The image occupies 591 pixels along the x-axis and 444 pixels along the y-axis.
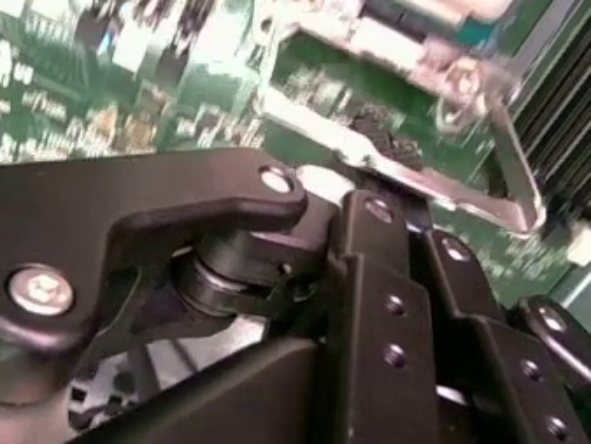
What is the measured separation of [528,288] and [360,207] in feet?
0.424

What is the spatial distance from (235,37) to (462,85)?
2.40 inches

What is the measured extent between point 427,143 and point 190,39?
7.2 centimetres

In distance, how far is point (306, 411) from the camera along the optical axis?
0.254ft

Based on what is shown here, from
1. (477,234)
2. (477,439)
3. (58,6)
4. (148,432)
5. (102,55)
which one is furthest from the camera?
(477,234)

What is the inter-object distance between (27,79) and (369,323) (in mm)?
145

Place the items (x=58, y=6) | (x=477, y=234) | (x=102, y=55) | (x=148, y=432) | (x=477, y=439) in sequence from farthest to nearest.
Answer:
(x=477, y=234) > (x=102, y=55) > (x=58, y=6) > (x=477, y=439) > (x=148, y=432)

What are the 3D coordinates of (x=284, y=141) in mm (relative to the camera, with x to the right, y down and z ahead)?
(-3, -23, 200)

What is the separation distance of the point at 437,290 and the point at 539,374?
23 millimetres

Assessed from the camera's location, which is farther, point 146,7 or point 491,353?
point 146,7

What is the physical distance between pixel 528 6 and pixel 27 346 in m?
0.152

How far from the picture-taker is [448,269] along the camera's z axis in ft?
0.381

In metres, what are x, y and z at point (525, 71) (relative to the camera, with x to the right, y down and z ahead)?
(0.061, -0.040, 0.183)

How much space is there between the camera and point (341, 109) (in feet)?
0.635

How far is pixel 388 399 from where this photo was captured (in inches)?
2.93

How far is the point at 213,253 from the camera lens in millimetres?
108

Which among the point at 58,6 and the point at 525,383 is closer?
the point at 525,383

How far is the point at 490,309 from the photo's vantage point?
110mm

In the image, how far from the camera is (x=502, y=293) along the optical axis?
0.228 m

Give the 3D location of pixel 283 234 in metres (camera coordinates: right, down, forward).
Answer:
(-0.002, 0.002, 0.112)

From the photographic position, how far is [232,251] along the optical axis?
4.24 inches

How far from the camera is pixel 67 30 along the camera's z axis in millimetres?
185

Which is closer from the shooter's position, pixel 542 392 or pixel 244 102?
pixel 542 392
